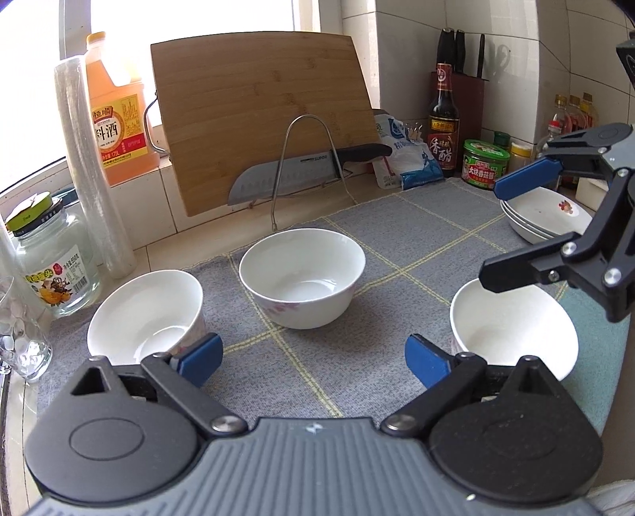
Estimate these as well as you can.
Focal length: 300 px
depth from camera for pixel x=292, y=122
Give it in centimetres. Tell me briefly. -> Depth: 37.2 cm.
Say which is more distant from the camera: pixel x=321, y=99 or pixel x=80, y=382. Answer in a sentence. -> That's pixel x=321, y=99.
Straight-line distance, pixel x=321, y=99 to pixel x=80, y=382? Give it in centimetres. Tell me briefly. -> Approximately 47.4 cm.
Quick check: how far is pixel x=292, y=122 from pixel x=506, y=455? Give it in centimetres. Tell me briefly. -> Estimated: 41.3 cm.
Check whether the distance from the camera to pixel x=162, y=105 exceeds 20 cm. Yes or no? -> yes
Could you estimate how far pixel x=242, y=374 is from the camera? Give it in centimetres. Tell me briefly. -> About 22.3 cm from the camera.
